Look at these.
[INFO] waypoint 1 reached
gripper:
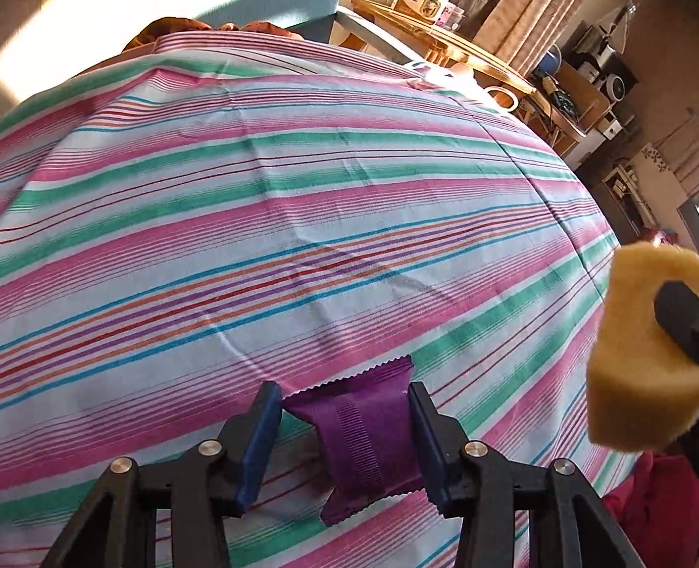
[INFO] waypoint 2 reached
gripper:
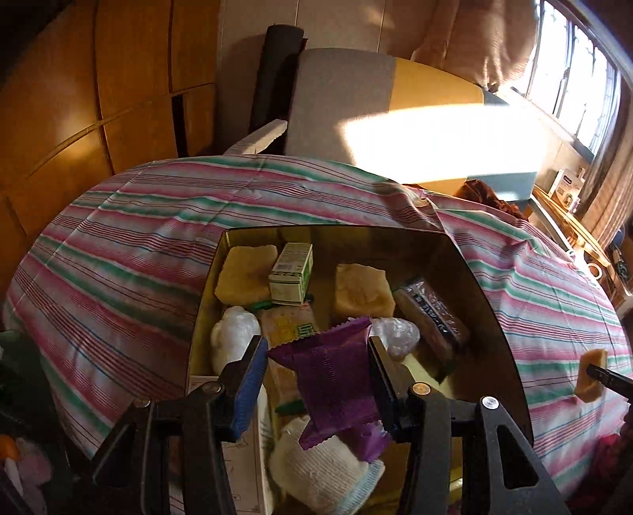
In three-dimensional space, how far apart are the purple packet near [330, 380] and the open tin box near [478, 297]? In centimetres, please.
21.1 centimeters.

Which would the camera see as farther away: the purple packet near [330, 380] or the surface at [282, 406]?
The surface at [282, 406].

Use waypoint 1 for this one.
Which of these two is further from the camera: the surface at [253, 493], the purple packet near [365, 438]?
The purple packet near [365, 438].

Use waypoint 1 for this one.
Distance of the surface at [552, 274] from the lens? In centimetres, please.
25.3 centimeters.

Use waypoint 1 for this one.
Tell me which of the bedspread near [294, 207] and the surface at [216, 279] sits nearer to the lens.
The surface at [216, 279].

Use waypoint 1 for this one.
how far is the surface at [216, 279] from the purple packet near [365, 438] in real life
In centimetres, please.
10.4 centimeters.

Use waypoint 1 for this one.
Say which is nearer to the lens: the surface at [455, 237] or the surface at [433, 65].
The surface at [455, 237].

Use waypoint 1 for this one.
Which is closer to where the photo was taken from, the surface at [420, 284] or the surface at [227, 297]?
The surface at [227, 297].

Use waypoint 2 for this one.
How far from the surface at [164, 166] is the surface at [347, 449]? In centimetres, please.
63.6 centimeters.

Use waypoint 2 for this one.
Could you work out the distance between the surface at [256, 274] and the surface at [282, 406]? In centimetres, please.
12.4 centimeters.

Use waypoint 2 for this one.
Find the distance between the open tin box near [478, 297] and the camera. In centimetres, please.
22.2 centimeters.

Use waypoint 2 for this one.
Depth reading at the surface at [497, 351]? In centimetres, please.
18.6 centimeters.

